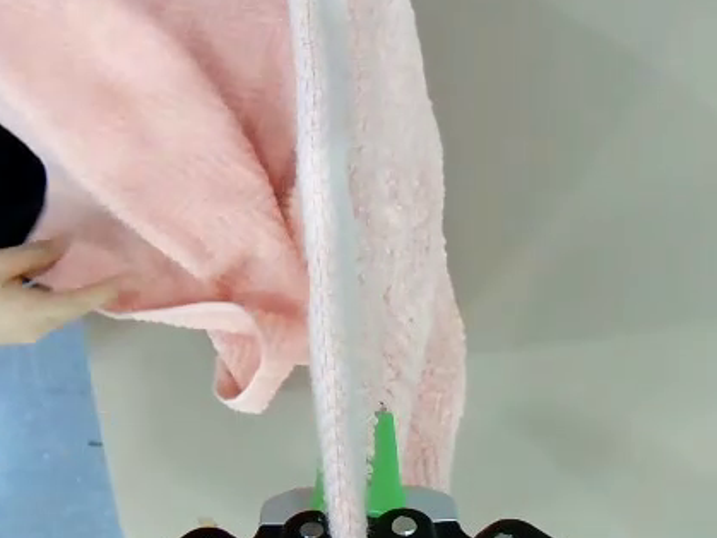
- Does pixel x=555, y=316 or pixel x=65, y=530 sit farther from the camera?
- pixel x=65, y=530
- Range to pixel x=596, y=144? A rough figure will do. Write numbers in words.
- seventeen inches
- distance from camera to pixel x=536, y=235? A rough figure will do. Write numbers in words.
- eighteen inches
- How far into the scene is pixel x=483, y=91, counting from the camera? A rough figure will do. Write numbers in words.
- seventeen inches
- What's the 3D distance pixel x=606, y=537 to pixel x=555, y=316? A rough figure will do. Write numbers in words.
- eight inches
